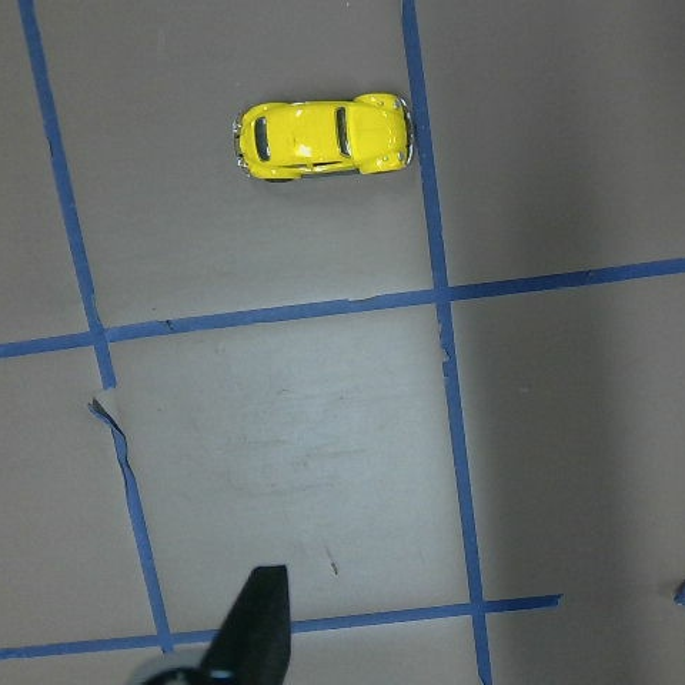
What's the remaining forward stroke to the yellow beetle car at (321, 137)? 26.5 centimetres
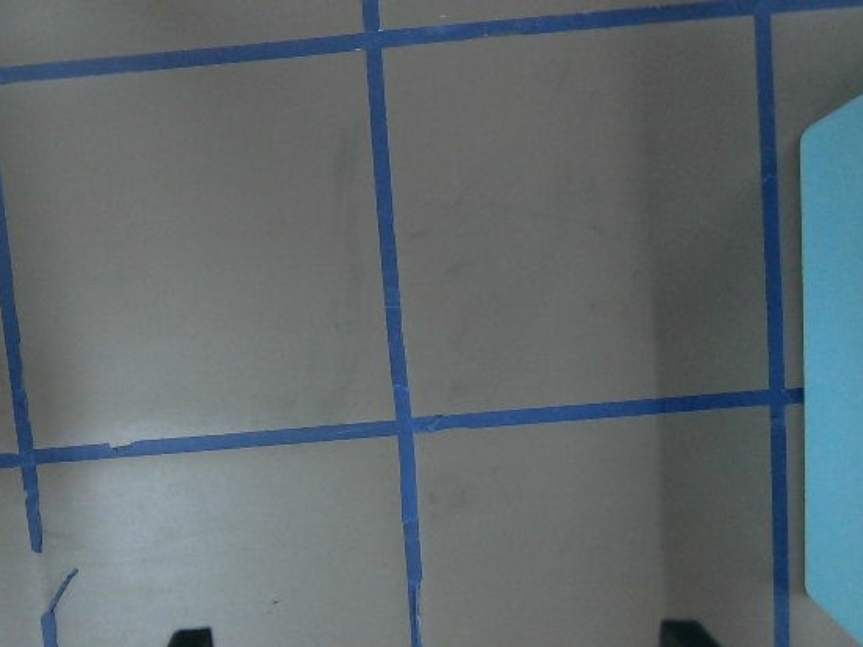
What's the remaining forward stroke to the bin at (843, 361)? 25.9 centimetres
